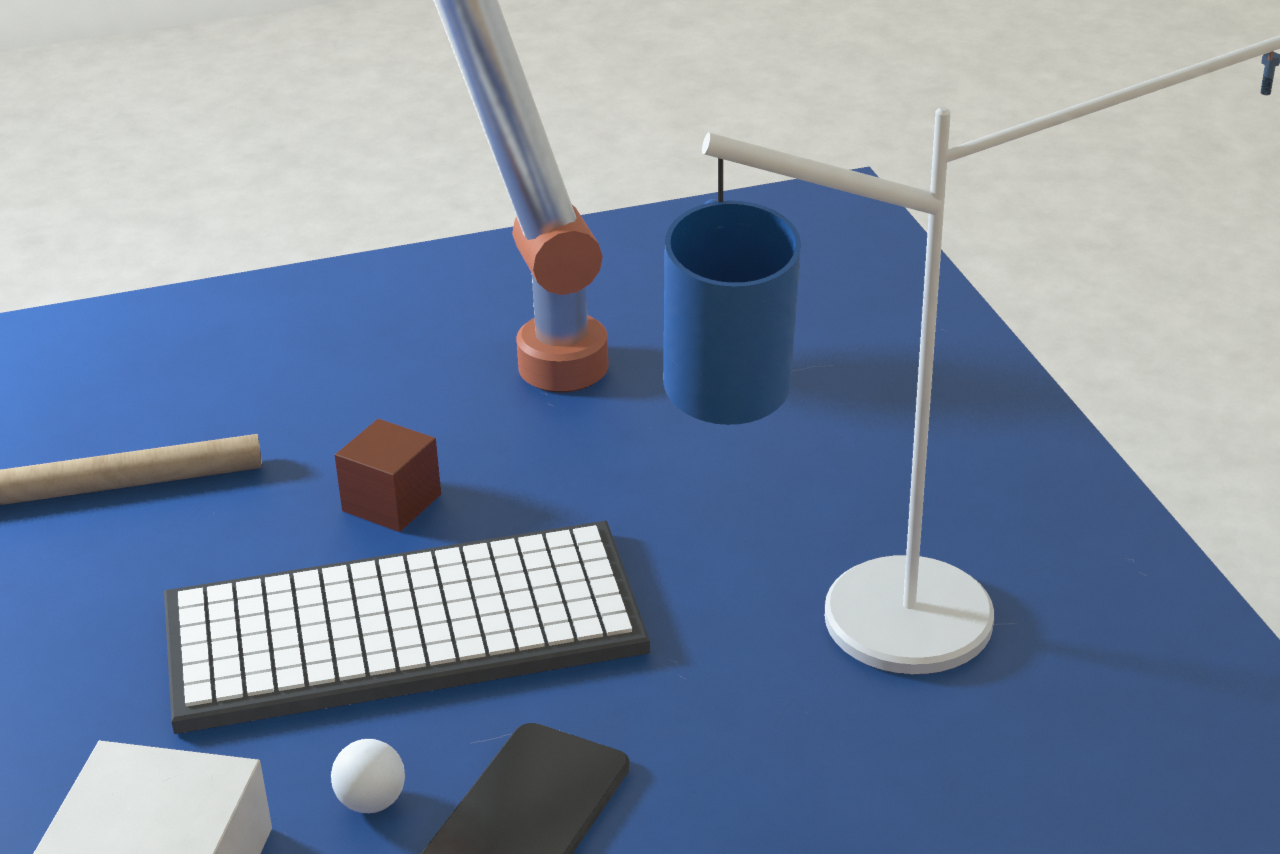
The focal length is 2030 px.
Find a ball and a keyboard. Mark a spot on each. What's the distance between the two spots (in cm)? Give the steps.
Ball: at (368, 776), depth ≈ 116.9 cm
Keyboard: at (397, 625), depth ≈ 130.8 cm
Difference in the image plane ≈ 7.3 cm
Depth difference = 130.8 - 116.9 = 13.9 cm
Distance = √(difference in the image plane² + depth difference²) = √(7.3² + 13.9²) = 15.7 cm
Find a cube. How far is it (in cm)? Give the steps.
Pixel: (388, 474)
Edge pixels: (335, 457), (440, 492)
Apparent size = √((440 - 335)² + (492 - 457)²) = 111 px
Physical size ≈ 8.1 cm
Distance from the camera = focal length · physical size / apparent size = 2030 · 8.1 / 111 = 148.1 cm
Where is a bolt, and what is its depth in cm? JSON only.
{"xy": [1269, 72], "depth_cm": 112.5}
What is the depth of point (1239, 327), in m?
3.075
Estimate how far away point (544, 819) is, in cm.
117.6
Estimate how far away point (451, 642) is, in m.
1.293
